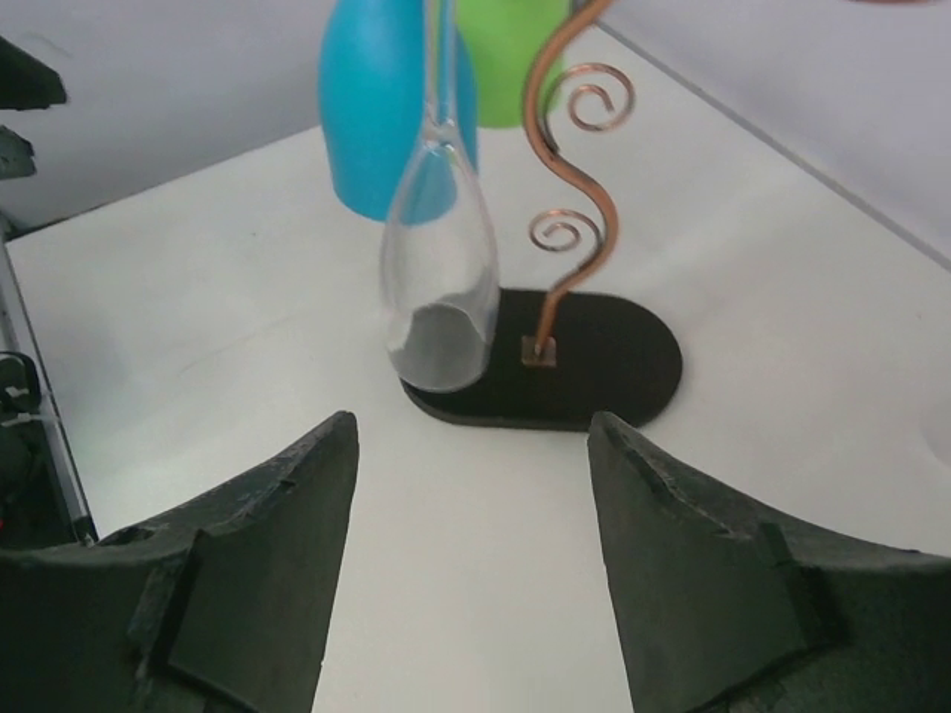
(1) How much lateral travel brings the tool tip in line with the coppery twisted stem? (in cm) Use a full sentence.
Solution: Measured left/right from the fingertips, the coppery twisted stem sits 3.0 centimeters right.
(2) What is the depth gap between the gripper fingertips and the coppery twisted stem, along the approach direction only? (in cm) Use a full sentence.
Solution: Ignoring sideways offset, the coppery twisted stem is ahead of the fingertips along the gripper's pointing direction by 18.2 centimeters.
